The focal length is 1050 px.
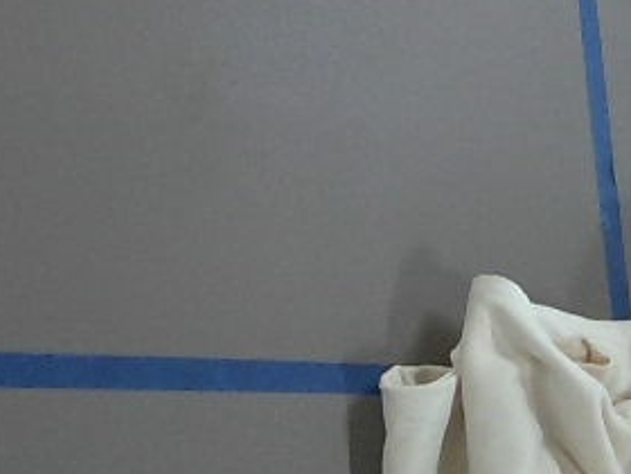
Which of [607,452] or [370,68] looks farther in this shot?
[370,68]

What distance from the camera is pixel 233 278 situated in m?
0.347

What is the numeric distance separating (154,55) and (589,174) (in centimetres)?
18.5

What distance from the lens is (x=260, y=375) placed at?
1.133 feet

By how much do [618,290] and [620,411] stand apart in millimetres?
61

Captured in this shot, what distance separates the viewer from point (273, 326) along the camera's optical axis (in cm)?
35.1

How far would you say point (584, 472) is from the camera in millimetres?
363

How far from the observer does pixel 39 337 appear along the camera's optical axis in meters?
0.315

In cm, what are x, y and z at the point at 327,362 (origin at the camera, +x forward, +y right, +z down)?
(35.8, 0.4, 4.2)

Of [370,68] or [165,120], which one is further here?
[370,68]

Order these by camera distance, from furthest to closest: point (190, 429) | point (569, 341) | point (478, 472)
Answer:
1. point (569, 341)
2. point (478, 472)
3. point (190, 429)

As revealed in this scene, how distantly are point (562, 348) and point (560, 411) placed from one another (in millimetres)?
29

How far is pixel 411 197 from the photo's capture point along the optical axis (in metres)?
0.384

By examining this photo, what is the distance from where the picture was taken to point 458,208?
0.393m

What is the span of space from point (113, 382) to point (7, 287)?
43mm

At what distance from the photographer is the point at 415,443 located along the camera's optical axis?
13.75 inches

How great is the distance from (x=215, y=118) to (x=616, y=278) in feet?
0.581

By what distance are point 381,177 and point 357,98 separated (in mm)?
30

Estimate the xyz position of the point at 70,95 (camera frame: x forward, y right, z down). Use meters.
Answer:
(0.332, -0.078, -0.045)

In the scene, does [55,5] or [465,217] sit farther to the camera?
[465,217]

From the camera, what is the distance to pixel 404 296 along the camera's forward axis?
37.6cm

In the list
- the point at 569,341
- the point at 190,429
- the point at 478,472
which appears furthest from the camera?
the point at 569,341

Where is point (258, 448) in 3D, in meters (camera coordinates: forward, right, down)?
(0.341, -0.018, 0.066)
